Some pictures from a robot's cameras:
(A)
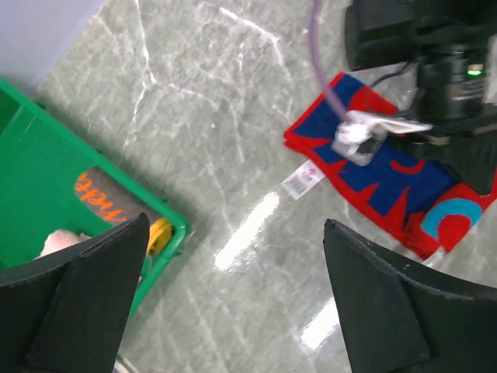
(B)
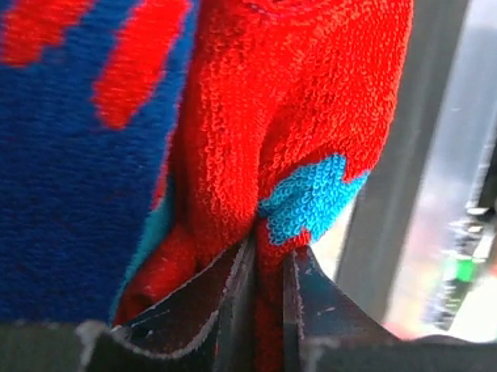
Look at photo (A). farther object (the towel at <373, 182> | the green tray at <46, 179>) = green tray
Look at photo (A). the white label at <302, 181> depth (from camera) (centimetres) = 39
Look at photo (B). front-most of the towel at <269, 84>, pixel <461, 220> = towel at <269, 84>
